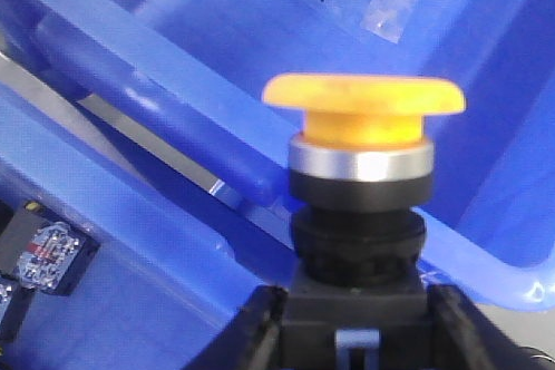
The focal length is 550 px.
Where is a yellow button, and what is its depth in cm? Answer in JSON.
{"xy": [356, 110], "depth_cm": 9.8}
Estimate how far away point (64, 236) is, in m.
0.291
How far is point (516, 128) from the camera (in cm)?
39.3
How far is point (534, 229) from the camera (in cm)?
23.1
